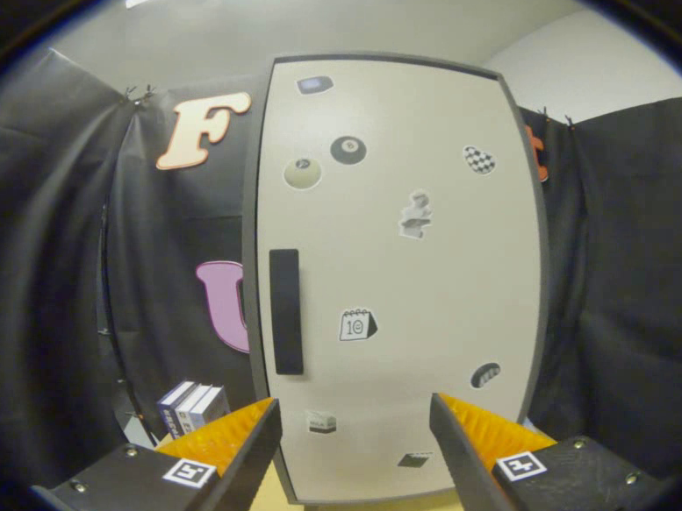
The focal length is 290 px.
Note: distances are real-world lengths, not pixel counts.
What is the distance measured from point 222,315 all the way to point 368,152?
62.1 centimetres

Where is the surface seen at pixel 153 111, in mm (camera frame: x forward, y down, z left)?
(712, -603, 654)

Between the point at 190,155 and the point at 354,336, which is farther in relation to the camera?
the point at 190,155

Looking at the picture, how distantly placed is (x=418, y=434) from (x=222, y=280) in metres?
0.621

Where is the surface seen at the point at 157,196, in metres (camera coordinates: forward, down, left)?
(0.716, -0.218, 0.544)

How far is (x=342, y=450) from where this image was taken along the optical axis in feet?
0.991

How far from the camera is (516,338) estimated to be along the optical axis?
0.304 m

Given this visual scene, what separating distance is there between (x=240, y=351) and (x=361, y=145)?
66.6 cm

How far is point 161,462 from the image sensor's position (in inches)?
2.17

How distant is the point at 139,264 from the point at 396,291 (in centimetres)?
77.6

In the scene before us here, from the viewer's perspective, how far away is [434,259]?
0.308 metres

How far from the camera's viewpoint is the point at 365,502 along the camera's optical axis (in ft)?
0.975

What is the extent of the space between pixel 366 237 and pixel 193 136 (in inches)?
29.16

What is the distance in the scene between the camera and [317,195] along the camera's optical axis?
1.023ft

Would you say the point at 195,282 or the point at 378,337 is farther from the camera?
the point at 195,282

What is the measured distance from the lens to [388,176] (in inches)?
12.28

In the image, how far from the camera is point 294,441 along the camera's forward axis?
301mm

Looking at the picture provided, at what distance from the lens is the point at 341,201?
311 millimetres

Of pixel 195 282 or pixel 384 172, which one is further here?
pixel 195 282

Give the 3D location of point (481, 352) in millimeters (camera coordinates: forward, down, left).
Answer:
(305, 134, -173)

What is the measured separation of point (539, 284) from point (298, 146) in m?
0.355
